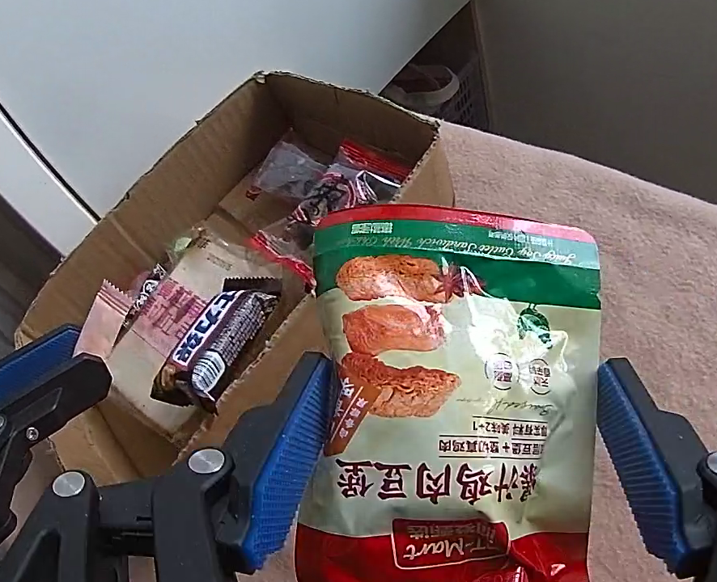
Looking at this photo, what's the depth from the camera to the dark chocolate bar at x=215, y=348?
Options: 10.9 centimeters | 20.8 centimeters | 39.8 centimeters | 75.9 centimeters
20.8 centimeters
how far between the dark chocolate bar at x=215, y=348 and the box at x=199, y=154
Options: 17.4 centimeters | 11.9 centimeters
17.4 centimeters
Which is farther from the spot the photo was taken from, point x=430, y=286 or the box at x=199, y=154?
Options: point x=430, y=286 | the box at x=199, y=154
the box at x=199, y=154
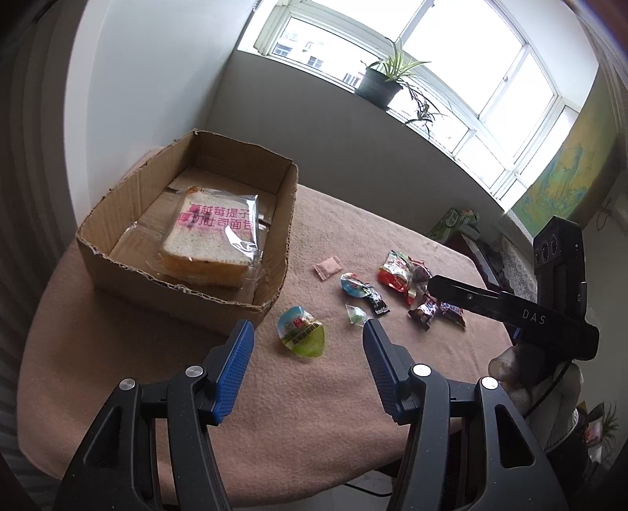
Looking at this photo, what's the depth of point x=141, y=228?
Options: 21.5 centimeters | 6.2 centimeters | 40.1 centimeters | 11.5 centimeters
21.5 centimeters
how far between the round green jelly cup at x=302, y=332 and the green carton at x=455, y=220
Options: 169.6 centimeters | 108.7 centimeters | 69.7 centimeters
108.7 centimeters
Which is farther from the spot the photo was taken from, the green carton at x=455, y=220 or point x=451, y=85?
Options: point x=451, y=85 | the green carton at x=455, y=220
point x=451, y=85
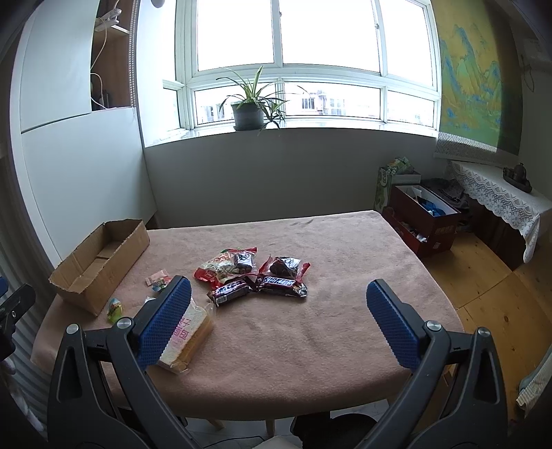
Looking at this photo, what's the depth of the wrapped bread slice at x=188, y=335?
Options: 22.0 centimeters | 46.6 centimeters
22.0 centimeters
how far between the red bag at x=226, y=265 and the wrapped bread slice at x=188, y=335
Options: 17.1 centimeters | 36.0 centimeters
17.1 centimeters
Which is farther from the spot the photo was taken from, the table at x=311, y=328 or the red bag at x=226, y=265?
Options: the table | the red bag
the red bag
